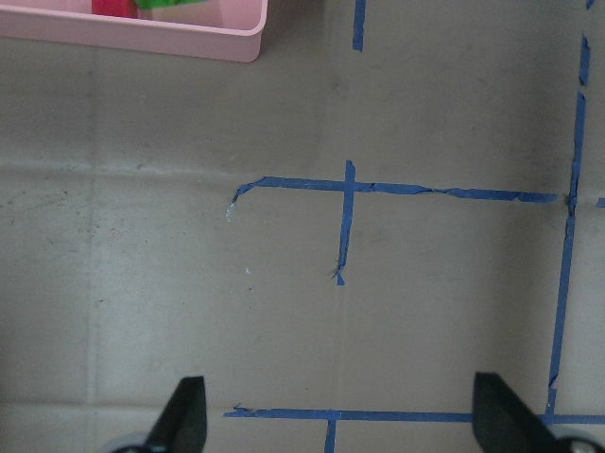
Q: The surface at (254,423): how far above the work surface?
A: About 0.0 cm.
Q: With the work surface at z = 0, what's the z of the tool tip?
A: About 29.0 cm.
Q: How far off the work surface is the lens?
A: About 44.4 cm.
